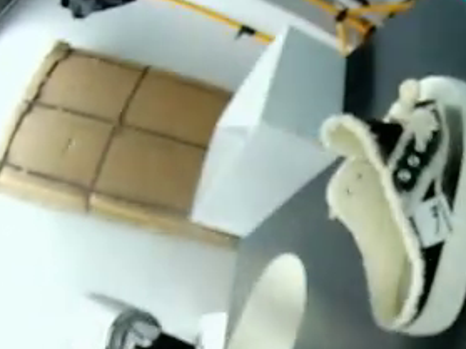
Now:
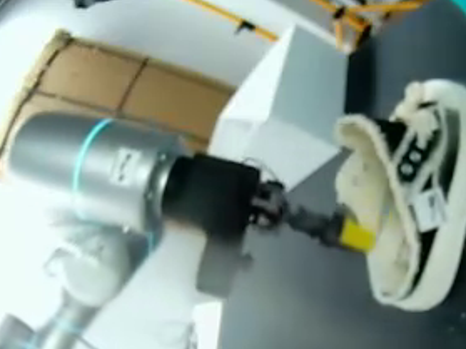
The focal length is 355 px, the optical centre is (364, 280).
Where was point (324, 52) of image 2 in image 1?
[322, 54]
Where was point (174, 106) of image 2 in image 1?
[175, 114]
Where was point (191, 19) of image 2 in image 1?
[191, 26]
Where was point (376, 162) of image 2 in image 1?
[370, 169]
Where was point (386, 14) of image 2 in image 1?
[389, 14]
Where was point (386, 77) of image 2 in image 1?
[385, 78]
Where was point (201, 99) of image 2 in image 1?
[203, 107]
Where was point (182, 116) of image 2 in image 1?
[184, 124]
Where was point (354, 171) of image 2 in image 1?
[348, 180]
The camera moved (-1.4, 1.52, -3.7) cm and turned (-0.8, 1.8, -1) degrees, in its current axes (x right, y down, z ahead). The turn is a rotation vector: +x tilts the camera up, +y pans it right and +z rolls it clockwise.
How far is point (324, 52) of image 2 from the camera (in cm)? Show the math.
Same point in image 1: (322, 54)
Lens distortion: too large to triangulate
Depth by eye ~ 60.3 cm
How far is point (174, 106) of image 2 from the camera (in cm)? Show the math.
Same point in image 1: (175, 114)
Lens distortion: too large to triangulate
Depth by eye ~ 137.7 cm
